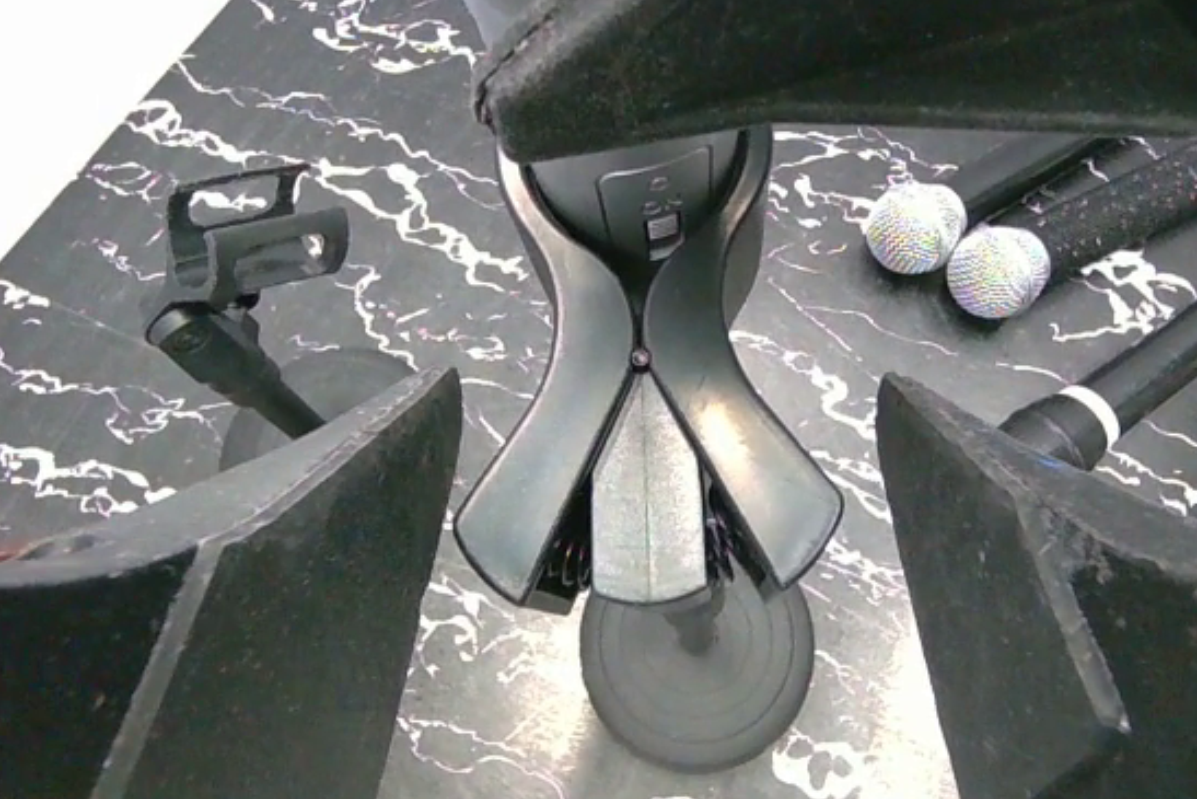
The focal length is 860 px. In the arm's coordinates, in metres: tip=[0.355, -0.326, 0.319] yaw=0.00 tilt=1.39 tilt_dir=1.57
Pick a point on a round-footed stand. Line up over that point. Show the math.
Round-footed stand: pixel (696, 690)
Spot straight below the gripper: (666, 391)
Gap right in the image ~ 0.020 m
Gap up in the image ~ -0.026 m
Image right, in the arm's axes = (cos(yaw), sin(yaw)) = (cos(0.00), sin(0.00)) = (1.000, 0.000)
Image up, in the arm's axes = (-sin(yaw), cos(yaw)) = (0.000, 1.000)
Move = gap right * image right + gap up * image up = 0.020 * (1.000, 0.000) + (-0.026) * (0.000, 1.000) = (0.020, -0.026) m
Goal = tip + move = (0.355, -0.326) + (0.020, -0.026) = (0.375, -0.352) m
Length of the move = sqrt(0.020**2 + (-0.026)**2) = 0.033 m
Lined up to begin with (within 0.02 m)? 0.033 >= 0.02, so no
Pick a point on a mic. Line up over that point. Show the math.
Mic: pixel (1003, 268)
Spot straight below the gripper: (666, 391)
Gap right in the image ~ 0.182 m
Gap up in the image ~ 0.175 m
Image right, in the arm's axes = (cos(yaw), sin(yaw)) = (cos(0.00), sin(0.00)) = (1.000, 0.000)
Image up, in the arm's axes = (-sin(yaw), cos(yaw)) = (0.000, 1.000)
Move = gap right * image right + gap up * image up = 0.182 * (1.000, 0.000) + 0.175 * (0.000, 1.000) = (0.182, 0.175) m
Goal = tip + move = (0.355, -0.326) + (0.182, 0.175) = (0.537, -0.151) m
Length of the move = sqrt(0.182**2 + 0.175**2) = 0.252 m
Lined up to begin with (within 0.02 m)? 0.252 >= 0.02, so no
